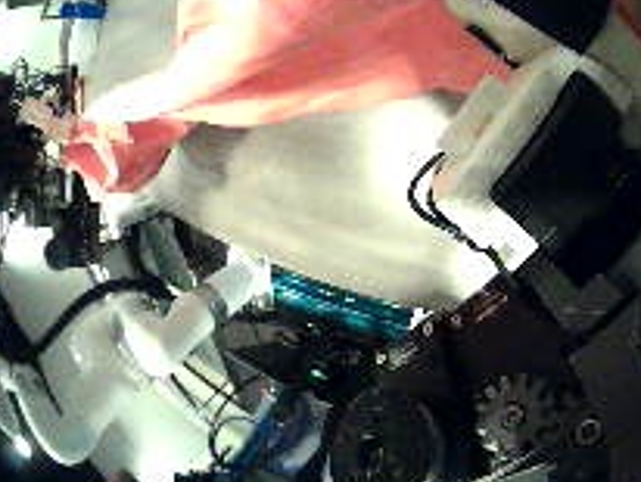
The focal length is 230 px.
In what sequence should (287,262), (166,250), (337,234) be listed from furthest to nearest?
(166,250) > (287,262) > (337,234)

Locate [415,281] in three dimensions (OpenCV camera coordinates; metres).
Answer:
(0.123, 0.057, 0.295)

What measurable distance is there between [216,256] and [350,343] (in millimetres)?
1628

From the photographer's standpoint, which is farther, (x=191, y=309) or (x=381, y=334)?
(x=381, y=334)

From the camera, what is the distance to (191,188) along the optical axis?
1.410 ft

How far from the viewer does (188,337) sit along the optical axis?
391mm

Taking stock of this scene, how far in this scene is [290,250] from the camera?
1.214ft

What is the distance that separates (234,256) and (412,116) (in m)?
0.501

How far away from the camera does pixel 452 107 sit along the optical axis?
0.607 ft

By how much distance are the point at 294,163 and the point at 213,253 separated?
1809mm

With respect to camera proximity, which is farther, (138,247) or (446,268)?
(138,247)

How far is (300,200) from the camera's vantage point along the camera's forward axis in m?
0.321

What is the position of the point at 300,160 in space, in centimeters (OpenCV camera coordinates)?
(-2.8, -10.4, 29.4)

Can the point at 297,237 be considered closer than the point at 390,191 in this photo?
No

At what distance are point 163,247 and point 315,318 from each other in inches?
51.05

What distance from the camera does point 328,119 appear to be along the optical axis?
0.828 feet

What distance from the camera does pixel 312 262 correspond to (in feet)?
1.182

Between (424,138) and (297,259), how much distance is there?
0.837ft

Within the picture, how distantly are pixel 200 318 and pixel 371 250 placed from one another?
1.129ft

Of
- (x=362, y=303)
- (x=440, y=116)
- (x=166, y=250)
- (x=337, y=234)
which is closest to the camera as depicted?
(x=440, y=116)

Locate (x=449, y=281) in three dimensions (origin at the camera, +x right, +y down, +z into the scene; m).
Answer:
(0.161, 0.057, 0.273)

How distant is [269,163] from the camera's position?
319 millimetres

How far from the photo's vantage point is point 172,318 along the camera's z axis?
39.4cm
